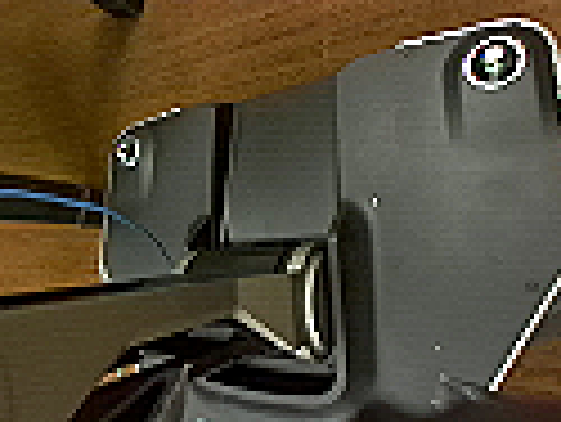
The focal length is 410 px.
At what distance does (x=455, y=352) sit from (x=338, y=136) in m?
0.268

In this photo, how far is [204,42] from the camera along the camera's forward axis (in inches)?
35.86

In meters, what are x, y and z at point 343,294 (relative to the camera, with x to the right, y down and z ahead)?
(0.067, 0.090, 0.440)

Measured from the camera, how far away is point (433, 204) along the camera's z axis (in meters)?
0.440

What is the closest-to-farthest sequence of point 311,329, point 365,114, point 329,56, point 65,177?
point 311,329, point 365,114, point 329,56, point 65,177

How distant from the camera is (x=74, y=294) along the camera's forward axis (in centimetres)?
22.3

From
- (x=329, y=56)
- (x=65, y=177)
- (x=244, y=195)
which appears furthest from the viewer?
(x=65, y=177)

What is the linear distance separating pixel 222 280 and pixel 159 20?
0.878 m

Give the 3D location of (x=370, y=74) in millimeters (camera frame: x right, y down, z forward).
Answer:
(109, -167, 499)

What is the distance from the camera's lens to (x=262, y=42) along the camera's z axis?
85.0 centimetres

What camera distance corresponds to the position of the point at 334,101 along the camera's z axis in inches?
22.23

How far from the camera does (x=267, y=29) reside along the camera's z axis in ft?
2.784

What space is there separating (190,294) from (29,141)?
116.7 centimetres

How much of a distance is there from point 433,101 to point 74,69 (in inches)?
39.90

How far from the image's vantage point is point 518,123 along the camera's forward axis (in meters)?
0.419

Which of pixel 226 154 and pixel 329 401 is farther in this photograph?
pixel 226 154

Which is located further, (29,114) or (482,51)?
(29,114)

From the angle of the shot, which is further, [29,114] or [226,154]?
[29,114]

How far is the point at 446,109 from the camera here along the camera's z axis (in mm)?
452

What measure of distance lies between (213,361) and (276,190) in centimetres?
28.3

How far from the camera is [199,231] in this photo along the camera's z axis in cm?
57.4

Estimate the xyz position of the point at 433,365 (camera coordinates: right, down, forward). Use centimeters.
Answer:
(15.0, 15.3, 40.7)

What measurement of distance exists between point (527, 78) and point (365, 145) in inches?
6.72
